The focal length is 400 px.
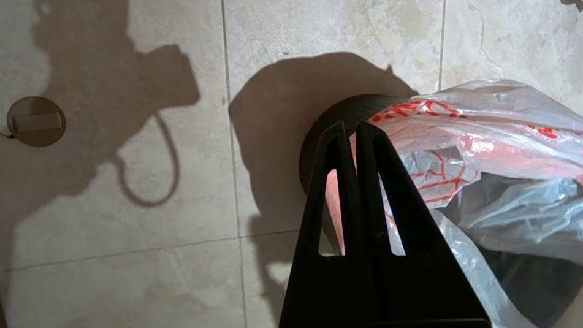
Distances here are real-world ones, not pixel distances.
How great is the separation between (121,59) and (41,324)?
0.36 metres

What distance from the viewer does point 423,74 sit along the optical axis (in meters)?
0.56

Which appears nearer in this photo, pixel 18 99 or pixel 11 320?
pixel 18 99

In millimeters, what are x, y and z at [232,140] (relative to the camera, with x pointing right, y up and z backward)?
(-78, 31, -532)

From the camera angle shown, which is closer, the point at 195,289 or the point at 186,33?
the point at 186,33

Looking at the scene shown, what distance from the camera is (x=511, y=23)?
1.854ft

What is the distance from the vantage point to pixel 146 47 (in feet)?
1.57

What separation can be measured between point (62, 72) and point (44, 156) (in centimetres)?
10.4

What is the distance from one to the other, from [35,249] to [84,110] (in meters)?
0.19

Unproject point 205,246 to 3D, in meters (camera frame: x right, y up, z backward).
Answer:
(-0.119, -0.114, -0.564)

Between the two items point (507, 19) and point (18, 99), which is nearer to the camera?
point (18, 99)

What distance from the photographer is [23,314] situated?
1.781 ft

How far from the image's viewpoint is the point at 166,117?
508 millimetres

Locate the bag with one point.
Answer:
[525,136]

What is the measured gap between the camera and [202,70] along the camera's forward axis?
0.50 meters

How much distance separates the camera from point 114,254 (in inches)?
21.41

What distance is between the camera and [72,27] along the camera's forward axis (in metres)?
0.46

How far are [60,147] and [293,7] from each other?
32.9 centimetres
